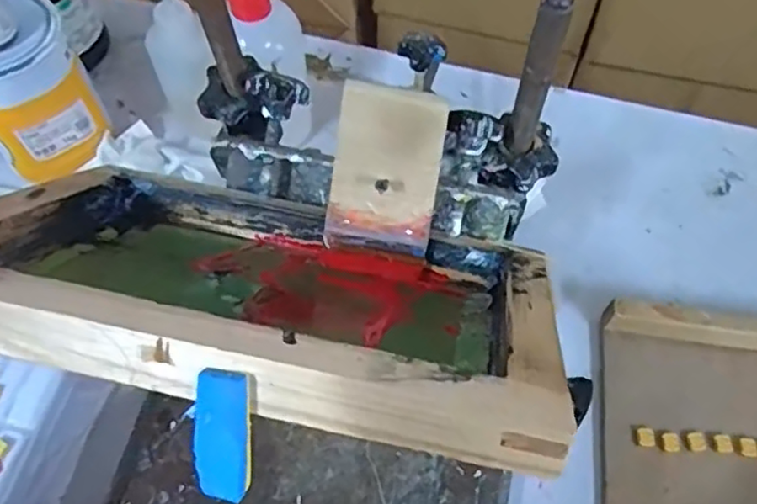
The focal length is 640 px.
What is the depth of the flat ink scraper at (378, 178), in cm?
37.5
